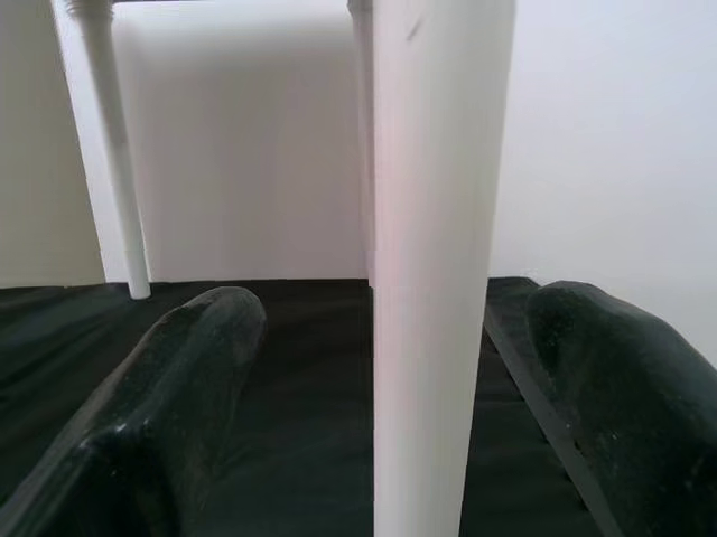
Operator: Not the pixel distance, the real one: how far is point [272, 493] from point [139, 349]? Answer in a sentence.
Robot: A straight line from point [272, 493] to point [139, 349] would be 216 millimeters long.
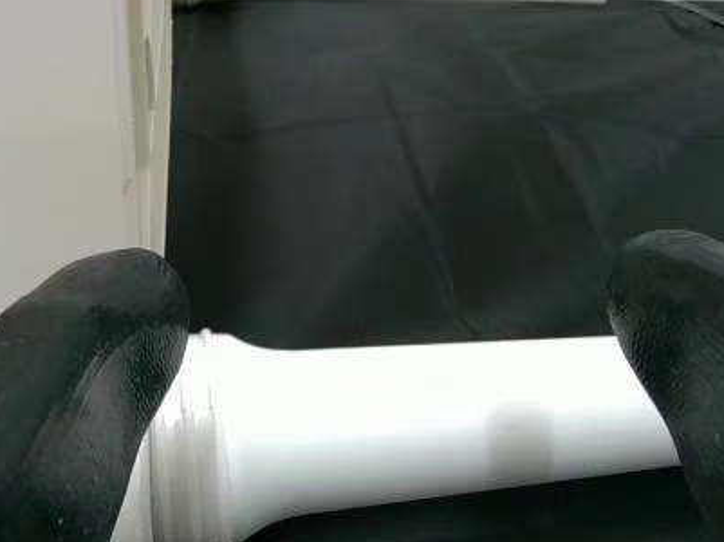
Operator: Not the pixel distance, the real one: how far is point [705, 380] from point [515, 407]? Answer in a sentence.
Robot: A straight line from point [705, 380] to point [515, 407] would be 82 millimeters long.
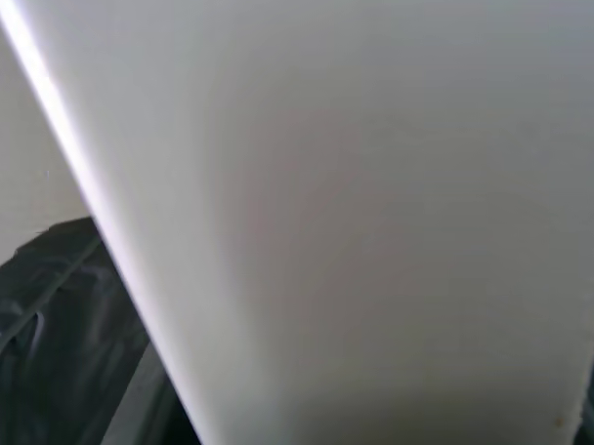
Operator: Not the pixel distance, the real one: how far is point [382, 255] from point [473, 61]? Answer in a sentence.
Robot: A straight line from point [382, 255] to point [473, 61] would be 24 millimeters long.
